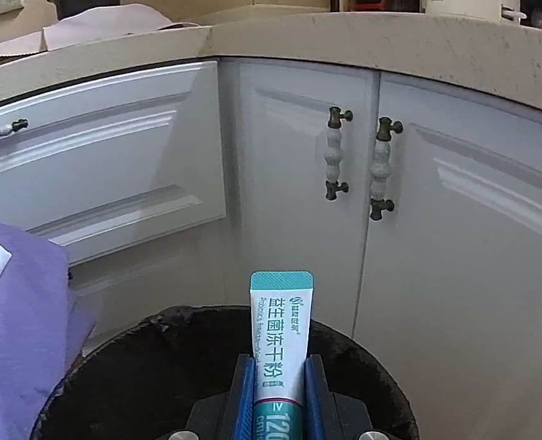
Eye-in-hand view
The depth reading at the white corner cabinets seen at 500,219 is 30.9 cm.
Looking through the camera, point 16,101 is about 49.3 cm away.
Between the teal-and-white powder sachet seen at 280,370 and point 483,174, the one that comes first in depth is the teal-and-white powder sachet seen at 280,370.
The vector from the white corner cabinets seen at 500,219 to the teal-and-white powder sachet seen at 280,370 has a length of 28.9 cm.
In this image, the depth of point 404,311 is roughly 45.1 cm.
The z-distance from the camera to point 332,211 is 52.8 cm.
